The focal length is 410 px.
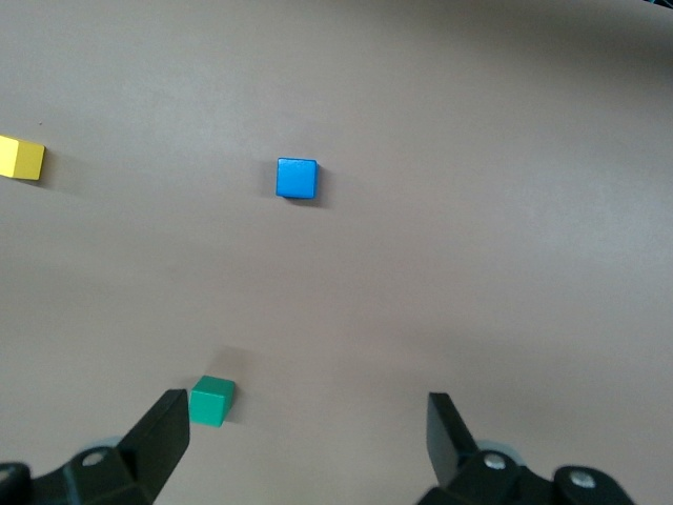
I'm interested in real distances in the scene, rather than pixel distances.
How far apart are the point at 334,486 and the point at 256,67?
63.4 cm

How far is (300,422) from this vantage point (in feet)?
2.037

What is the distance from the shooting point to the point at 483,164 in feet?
1.868

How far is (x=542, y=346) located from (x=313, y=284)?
0.351 m

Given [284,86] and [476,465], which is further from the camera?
[284,86]

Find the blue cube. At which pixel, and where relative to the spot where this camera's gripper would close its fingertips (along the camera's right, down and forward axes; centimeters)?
(297, 177), offset (-4.4, -15.9, 36.3)

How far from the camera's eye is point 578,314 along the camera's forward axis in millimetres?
595

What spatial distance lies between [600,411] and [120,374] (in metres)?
0.734

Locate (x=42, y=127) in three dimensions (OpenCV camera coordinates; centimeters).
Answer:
(-41.8, -17.8, 56.8)

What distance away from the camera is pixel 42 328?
1.988 feet

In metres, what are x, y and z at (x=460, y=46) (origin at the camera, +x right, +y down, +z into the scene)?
(0.164, -0.282, 0.550)

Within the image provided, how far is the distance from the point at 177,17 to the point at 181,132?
0.152 metres

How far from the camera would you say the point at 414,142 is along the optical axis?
567mm

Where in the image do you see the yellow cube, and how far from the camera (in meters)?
(20, 158), 0.537 meters

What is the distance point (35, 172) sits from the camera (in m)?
0.566

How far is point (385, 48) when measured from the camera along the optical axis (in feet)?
1.809

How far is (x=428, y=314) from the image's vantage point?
597 mm

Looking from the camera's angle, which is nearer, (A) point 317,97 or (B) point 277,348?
(A) point 317,97

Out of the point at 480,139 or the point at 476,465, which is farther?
the point at 480,139
